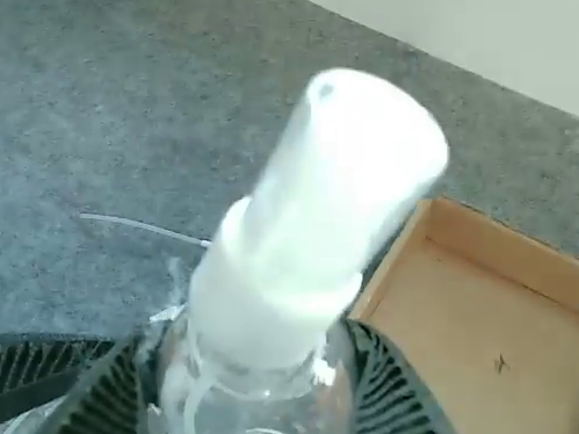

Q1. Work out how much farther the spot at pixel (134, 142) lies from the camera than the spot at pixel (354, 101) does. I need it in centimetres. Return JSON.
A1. {"value_cm": 32.4}

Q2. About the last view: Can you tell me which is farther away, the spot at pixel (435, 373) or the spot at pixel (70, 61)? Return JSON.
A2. {"value": "spot at pixel (70, 61)"}

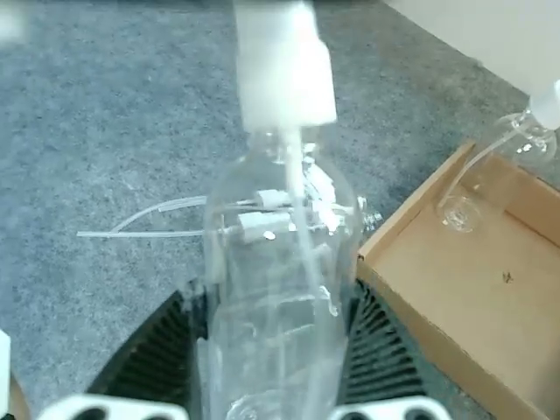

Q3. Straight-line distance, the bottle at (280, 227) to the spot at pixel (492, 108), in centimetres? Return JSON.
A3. {"value_cm": 36.9}

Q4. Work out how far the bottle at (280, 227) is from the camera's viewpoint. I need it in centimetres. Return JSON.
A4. {"value_cm": 11.2}

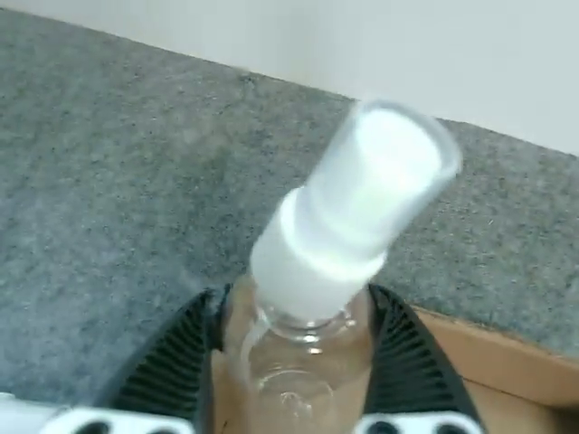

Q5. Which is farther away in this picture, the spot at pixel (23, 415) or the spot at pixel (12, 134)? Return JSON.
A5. {"value": "spot at pixel (12, 134)"}

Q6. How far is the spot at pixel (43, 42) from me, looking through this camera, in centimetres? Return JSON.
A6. {"value_cm": 32.9}

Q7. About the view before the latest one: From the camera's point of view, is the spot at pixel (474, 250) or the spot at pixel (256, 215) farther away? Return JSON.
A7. {"value": "spot at pixel (474, 250)"}

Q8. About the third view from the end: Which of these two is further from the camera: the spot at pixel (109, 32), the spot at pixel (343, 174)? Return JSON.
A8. {"value": "spot at pixel (109, 32)"}

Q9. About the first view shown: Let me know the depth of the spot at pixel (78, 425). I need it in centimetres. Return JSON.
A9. {"value_cm": 8.6}

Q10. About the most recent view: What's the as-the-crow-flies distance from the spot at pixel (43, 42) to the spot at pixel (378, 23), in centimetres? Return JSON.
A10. {"value_cm": 27.0}

